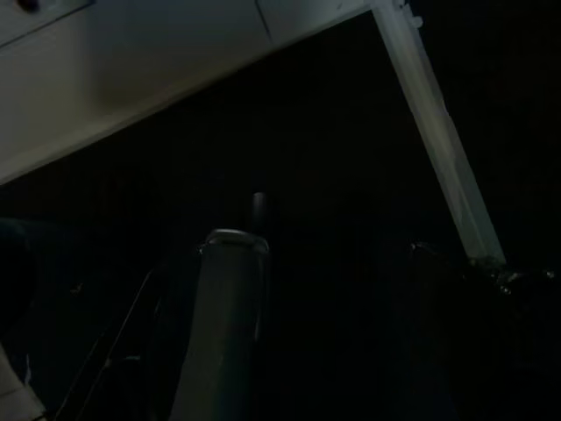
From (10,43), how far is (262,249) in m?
0.64

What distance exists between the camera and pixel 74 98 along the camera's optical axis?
25.10 inches

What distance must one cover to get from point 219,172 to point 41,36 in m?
0.39

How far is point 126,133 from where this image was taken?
0.65 meters

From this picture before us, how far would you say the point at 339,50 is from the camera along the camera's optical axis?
61.8 centimetres

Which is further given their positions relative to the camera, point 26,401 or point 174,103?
point 26,401

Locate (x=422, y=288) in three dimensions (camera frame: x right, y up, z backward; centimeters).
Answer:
(3.8, -2.2, -9.6)

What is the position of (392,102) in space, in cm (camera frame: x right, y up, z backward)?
(19.6, 19.1, -62.9)

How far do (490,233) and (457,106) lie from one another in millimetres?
247

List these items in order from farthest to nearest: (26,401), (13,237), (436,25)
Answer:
(26,401)
(436,25)
(13,237)

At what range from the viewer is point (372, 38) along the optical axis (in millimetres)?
612

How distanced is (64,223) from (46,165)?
0.12 meters

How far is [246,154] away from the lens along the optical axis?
0.65 metres

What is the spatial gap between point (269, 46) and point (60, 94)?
15.41 inches

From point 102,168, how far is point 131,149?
7.0 centimetres

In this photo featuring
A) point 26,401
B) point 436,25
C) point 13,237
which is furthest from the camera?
point 26,401

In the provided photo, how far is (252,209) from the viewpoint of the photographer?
66.7cm

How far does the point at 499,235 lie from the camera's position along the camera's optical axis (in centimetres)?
66.4

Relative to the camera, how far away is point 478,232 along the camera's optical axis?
664 mm

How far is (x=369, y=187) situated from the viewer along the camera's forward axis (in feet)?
2.15

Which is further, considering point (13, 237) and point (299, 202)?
point (299, 202)

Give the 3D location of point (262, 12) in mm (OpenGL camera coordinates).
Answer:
(-36, 342, -610)

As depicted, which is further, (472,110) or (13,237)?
(472,110)
